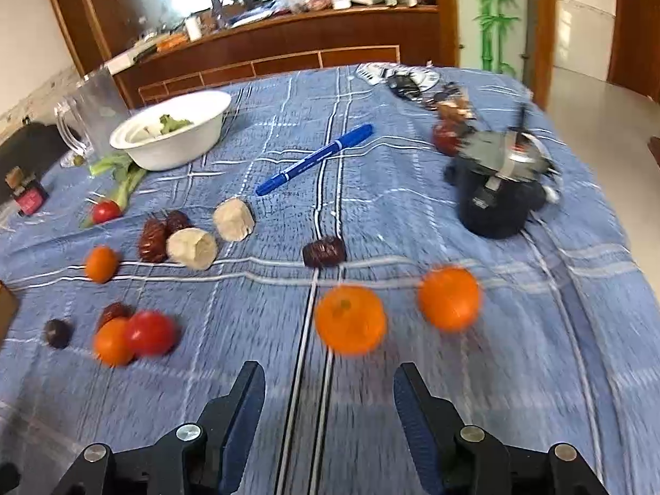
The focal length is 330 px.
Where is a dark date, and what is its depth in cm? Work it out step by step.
Location: (325, 252)
Edge pixels: (302, 257), (346, 248)
Size in pixels = sqrt((346 - 302)^2 + (257 - 248)^2) = 45 px
True size ≈ 2.8 cm
Depth = focal length * true size / size in pixels = 330 * 2.8 / 45 = 20.5 cm
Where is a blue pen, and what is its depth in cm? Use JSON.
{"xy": [314, 159], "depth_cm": 28.5}
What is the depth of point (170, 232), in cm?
24.2
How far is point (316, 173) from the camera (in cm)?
27.5
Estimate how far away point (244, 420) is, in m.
0.09
